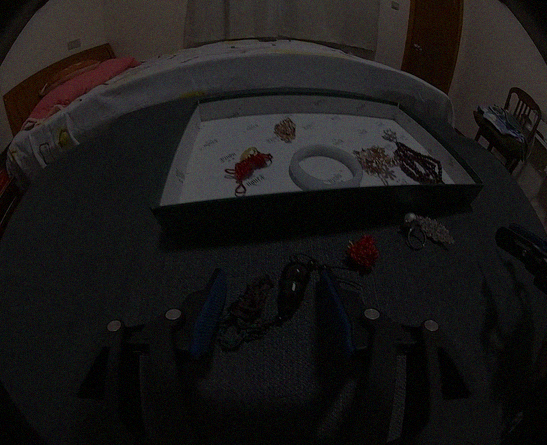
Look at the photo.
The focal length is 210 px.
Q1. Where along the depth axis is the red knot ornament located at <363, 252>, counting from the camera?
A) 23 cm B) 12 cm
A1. B) 12 cm

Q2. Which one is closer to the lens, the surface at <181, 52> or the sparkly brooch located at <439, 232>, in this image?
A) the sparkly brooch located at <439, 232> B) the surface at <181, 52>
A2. A) the sparkly brooch located at <439, 232>

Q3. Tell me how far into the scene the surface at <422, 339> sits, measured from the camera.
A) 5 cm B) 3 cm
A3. A) 5 cm

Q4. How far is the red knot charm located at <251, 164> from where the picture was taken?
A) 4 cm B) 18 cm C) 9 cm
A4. B) 18 cm

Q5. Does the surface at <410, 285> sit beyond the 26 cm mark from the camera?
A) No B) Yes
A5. A) No

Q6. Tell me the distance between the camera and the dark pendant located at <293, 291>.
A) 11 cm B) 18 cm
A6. A) 11 cm

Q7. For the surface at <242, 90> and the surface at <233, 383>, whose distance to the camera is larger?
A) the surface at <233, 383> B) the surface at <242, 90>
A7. B) the surface at <242, 90>

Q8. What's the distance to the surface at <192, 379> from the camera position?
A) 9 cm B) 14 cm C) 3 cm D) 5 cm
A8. A) 9 cm

